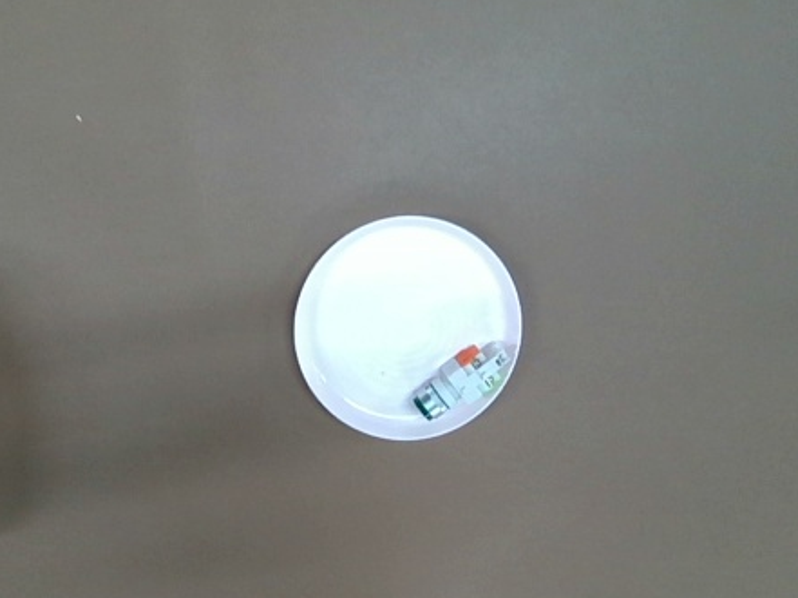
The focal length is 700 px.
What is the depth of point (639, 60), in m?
0.535
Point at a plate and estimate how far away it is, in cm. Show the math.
Pixel: (409, 290)
Edges: (295, 327), (522, 327)
Apparent size = 522 - 295 = 227 px
Actual size ≈ 18.5 cm
Distance = focal length × actual size / apparent size = 700 × 18.5 / 227 = 57.0 cm
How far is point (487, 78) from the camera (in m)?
0.540
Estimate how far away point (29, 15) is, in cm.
53.4
